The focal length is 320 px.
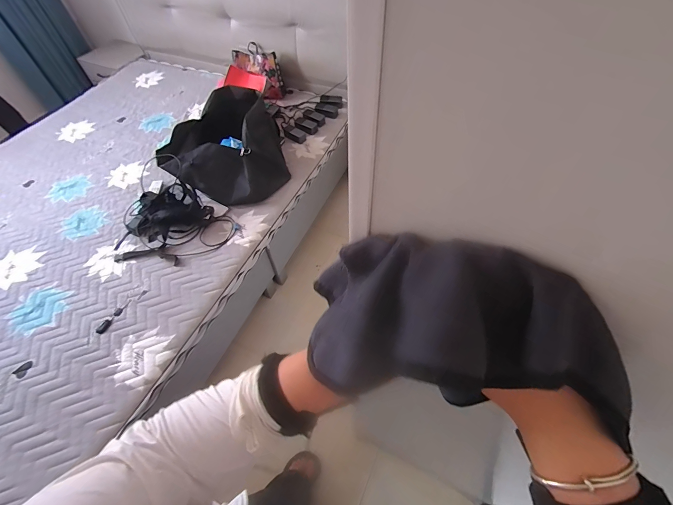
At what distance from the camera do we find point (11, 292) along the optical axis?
1.23 meters

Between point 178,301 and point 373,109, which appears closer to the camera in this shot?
point 373,109

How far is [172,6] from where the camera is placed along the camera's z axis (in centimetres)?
200.7

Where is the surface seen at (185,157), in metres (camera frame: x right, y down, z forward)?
(-0.684, -0.427, 1.446)

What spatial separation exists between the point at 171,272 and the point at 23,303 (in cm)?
53.4

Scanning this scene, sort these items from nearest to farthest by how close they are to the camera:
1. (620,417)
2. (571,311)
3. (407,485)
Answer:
(571,311) < (620,417) < (407,485)

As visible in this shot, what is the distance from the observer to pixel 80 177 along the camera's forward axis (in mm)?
1646

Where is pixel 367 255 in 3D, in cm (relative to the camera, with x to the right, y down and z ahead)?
(2.2, 0.2, 22.5)

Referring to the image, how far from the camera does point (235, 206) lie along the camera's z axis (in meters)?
1.48

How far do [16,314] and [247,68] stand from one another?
5.346 ft

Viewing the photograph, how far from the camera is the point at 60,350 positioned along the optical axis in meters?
1.08

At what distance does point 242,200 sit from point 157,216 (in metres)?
0.35

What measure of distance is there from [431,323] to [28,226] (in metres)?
1.91

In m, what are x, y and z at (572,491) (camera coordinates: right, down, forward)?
(0.152, 0.154, 0.206)

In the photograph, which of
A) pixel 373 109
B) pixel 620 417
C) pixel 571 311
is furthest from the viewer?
pixel 620 417

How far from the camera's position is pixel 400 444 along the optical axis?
148.4 cm

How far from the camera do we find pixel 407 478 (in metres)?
1.41

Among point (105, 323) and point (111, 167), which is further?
point (111, 167)

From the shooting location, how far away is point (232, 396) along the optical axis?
300 millimetres

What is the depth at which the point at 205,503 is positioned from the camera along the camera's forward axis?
29.8 cm

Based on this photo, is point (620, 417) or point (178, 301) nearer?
point (620, 417)

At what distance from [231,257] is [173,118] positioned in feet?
4.13

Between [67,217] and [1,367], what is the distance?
693mm
